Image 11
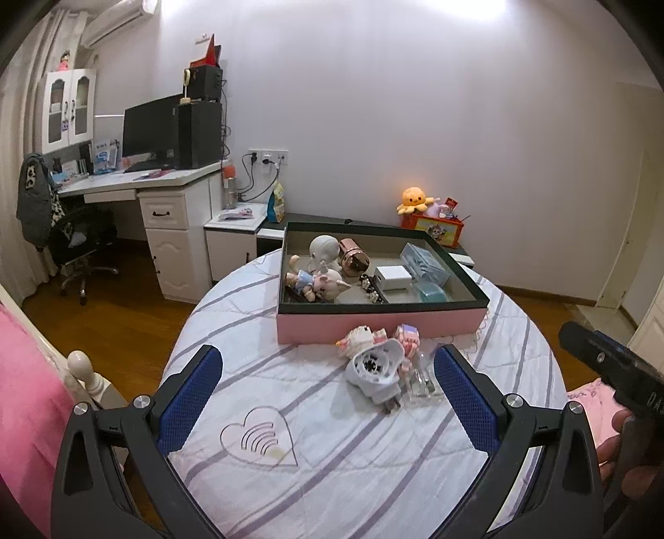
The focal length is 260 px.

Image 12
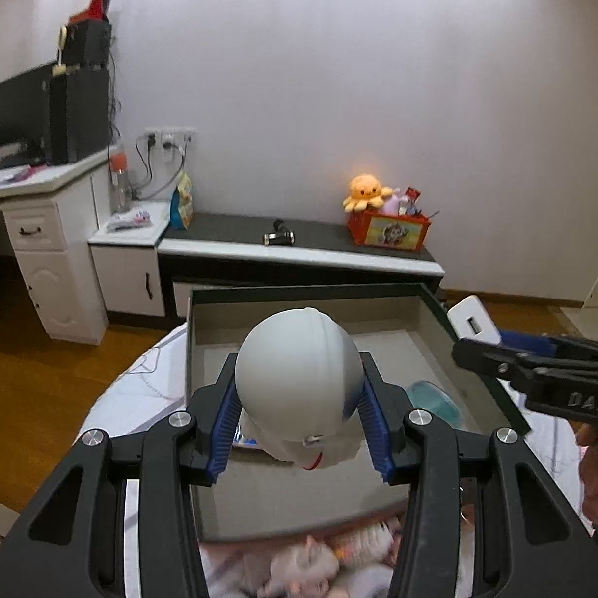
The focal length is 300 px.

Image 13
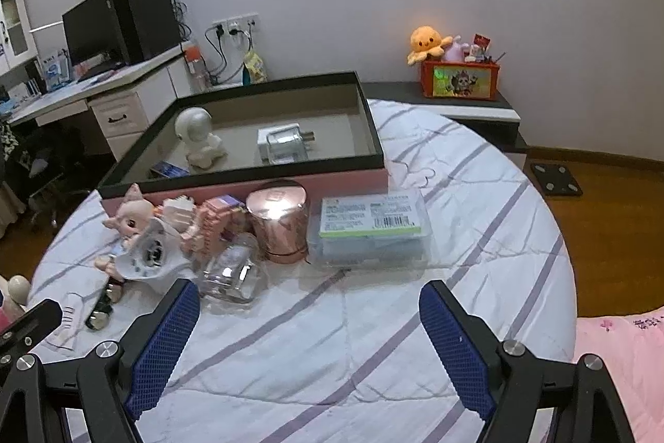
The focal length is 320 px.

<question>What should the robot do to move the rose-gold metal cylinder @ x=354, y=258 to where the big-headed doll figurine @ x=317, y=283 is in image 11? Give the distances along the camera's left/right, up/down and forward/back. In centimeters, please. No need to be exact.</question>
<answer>left by 6 cm / down by 4 cm / back by 7 cm</answer>
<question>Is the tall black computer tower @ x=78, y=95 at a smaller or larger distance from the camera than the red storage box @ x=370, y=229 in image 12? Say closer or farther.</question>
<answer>closer</answer>
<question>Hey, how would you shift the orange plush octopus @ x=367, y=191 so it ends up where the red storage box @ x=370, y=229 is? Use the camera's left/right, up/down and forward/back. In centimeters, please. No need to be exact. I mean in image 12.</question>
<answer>right by 2 cm / down by 15 cm / forward by 5 cm</answer>
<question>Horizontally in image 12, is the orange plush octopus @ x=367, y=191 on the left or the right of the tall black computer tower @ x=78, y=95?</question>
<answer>right</answer>
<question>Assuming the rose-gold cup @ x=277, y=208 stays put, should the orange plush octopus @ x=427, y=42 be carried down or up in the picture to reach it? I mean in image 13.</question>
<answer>down</answer>
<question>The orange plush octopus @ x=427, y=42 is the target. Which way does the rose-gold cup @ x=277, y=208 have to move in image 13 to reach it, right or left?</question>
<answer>right</answer>
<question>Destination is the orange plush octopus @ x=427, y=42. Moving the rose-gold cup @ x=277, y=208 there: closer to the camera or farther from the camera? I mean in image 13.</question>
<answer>farther</answer>
